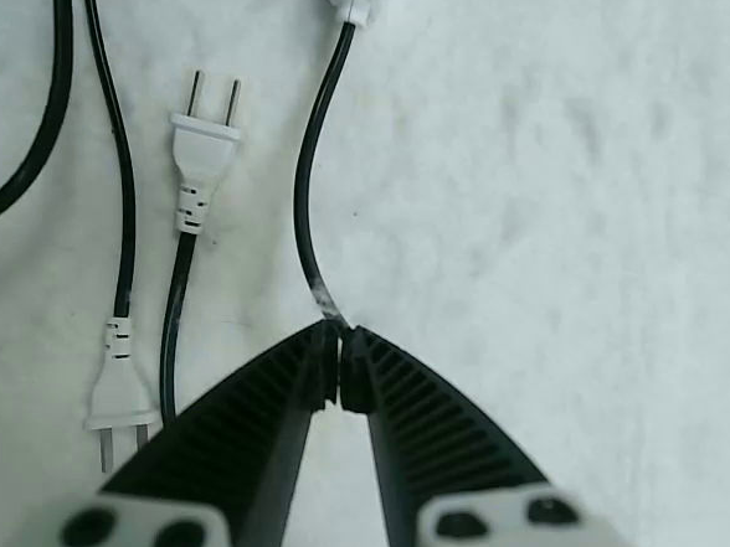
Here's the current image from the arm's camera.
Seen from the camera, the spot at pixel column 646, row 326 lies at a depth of 0.19 m.
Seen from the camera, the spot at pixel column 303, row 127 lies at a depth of 0.19 m.
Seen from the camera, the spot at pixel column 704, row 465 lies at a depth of 0.19 m.
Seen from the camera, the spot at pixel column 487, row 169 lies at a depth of 0.19 m.
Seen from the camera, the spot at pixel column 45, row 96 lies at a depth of 0.19 m.
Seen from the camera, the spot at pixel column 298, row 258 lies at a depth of 0.19 m.
